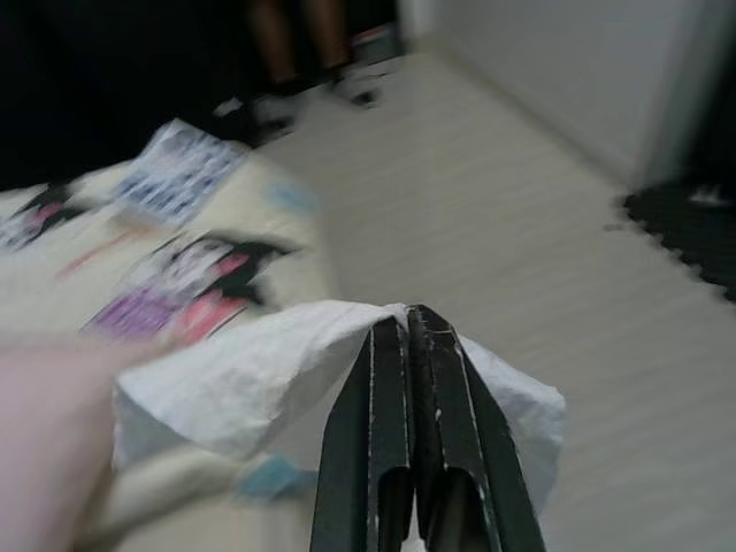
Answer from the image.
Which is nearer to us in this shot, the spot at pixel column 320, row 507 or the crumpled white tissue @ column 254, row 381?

The spot at pixel column 320, row 507

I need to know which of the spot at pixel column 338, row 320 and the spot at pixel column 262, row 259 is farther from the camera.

The spot at pixel column 262, row 259

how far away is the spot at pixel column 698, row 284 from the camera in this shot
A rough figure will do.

93 centimeters

